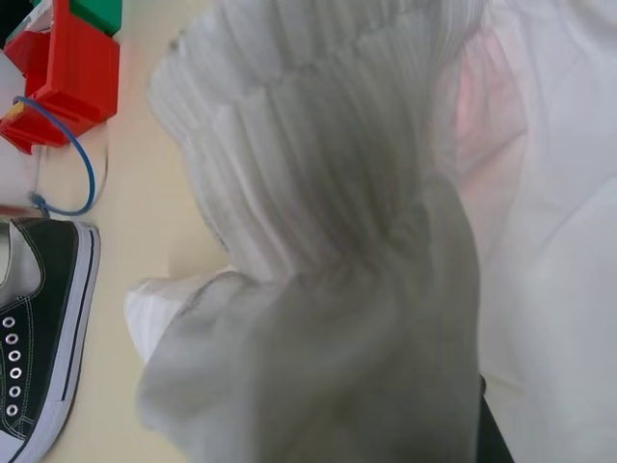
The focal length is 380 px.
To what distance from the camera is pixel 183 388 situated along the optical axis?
121mm

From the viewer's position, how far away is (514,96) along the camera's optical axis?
0.205 metres

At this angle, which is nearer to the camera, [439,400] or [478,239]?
[439,400]

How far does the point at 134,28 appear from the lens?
469mm

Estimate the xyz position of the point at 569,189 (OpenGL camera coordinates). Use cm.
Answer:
(10.7, 1.8, -15.4)

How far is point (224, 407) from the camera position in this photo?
0.104 m

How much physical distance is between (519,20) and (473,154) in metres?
0.079

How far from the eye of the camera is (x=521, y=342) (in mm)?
165

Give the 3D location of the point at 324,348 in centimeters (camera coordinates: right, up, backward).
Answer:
(0.5, -3.2, -10.7)

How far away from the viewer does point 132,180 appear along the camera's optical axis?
0.416 meters

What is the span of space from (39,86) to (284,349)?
0.596 m

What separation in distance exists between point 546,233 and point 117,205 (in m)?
0.415

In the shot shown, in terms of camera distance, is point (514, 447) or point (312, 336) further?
point (514, 447)

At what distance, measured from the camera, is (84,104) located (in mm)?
434

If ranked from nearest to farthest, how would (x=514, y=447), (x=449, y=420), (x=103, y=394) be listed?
1. (x=449, y=420)
2. (x=514, y=447)
3. (x=103, y=394)

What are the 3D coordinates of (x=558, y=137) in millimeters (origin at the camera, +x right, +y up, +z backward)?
(106, 41, -159)

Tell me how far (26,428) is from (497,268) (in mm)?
449

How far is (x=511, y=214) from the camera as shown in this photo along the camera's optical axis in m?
0.175

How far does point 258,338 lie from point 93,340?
1.199 feet

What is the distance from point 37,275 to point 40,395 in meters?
0.124

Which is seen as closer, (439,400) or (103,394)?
(439,400)

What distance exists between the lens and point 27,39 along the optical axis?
473mm

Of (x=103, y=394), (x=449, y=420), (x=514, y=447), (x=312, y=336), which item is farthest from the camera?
(x=103, y=394)
